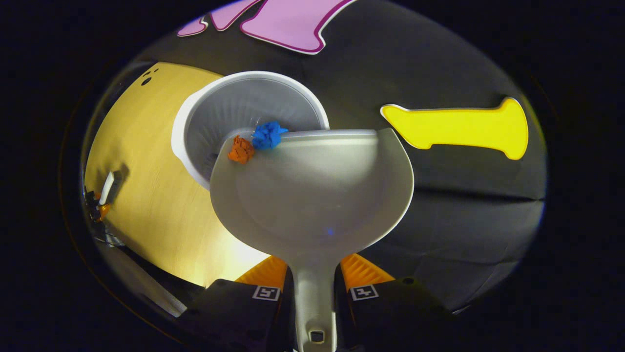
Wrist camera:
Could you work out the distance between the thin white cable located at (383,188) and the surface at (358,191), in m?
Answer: Can't see any thin white cable
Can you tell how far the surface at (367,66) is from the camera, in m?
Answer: Roughly 0.165 m
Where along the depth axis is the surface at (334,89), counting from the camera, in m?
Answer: Roughly 0.252 m
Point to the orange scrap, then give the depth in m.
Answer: (240,150), 0.179 m
